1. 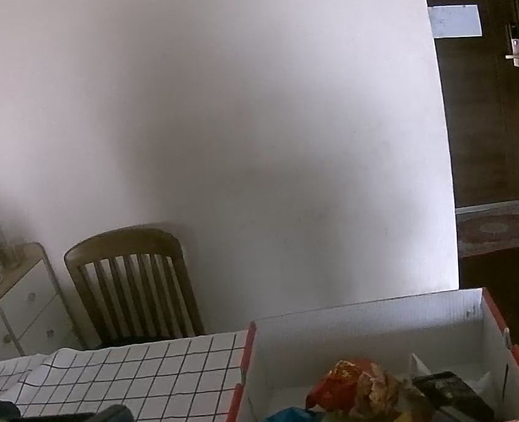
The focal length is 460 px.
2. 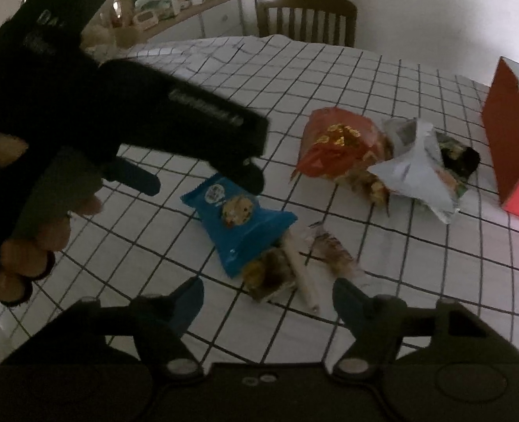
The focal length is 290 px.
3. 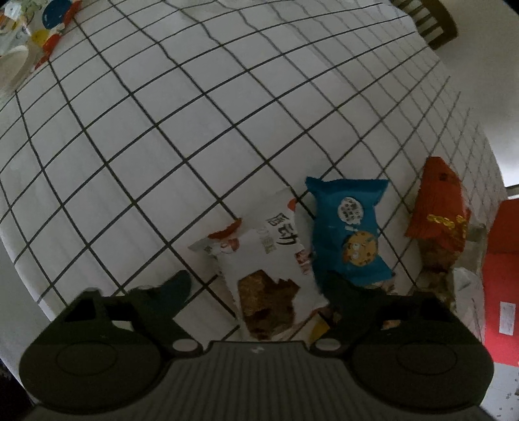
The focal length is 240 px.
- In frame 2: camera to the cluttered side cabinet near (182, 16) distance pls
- About 80.4 centimetres
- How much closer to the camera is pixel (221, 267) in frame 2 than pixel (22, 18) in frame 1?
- 93.4 centimetres
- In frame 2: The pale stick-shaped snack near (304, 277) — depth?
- About 20.9 centimetres
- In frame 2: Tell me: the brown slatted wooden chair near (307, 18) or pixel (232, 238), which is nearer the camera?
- Pixel (232, 238)
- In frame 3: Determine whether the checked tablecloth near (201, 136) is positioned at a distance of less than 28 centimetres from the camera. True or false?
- True
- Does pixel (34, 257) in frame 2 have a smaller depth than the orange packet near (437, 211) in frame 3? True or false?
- True
